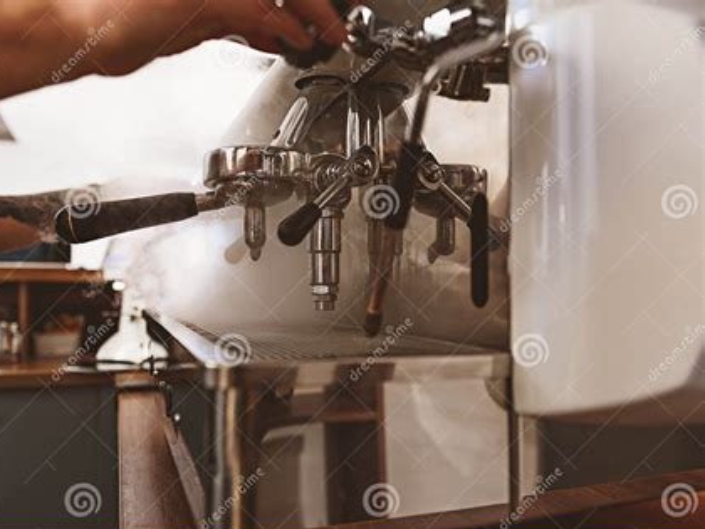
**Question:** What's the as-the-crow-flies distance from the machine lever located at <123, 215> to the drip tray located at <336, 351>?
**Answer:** 22.7 cm.

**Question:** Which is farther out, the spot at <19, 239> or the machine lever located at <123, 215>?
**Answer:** The spot at <19, 239>.

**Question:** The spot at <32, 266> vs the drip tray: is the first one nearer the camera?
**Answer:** No.

